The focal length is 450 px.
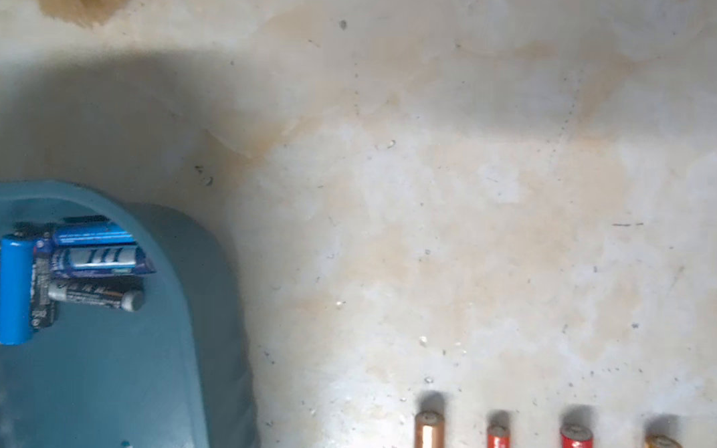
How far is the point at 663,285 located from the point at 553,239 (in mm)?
49

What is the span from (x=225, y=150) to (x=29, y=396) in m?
0.158

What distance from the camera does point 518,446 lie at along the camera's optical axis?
0.201 metres

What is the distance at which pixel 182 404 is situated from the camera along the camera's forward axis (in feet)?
0.706

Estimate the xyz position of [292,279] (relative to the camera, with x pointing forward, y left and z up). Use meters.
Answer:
(0.208, 0.031, -0.024)

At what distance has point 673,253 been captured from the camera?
0.190m

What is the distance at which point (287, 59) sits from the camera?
0.664 ft

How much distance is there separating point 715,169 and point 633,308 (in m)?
0.061

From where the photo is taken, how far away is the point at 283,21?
7.94 inches

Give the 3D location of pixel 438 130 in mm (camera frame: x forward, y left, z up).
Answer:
(197, -34, 37)

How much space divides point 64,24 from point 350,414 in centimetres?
21.5

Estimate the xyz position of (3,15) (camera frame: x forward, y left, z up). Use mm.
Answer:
(216, 167, 90)

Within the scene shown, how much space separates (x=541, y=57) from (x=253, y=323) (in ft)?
0.546

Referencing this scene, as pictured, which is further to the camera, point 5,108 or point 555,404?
point 5,108

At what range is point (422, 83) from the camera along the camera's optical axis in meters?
0.197

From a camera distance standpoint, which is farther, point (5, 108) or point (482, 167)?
point (5, 108)

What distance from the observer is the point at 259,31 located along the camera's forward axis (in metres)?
0.203

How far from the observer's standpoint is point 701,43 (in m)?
0.185

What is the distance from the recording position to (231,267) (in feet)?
0.690

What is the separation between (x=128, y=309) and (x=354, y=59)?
0.147 metres
